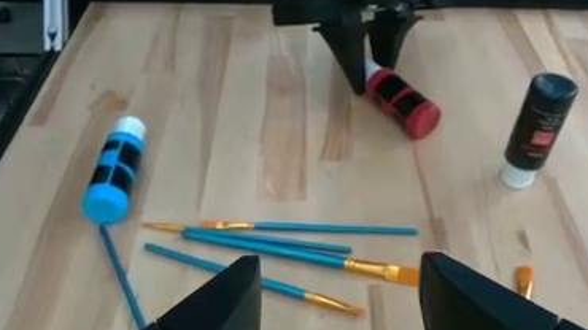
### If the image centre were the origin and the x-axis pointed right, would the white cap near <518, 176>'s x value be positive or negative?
positive

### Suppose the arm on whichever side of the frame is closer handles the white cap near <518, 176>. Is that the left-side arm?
no

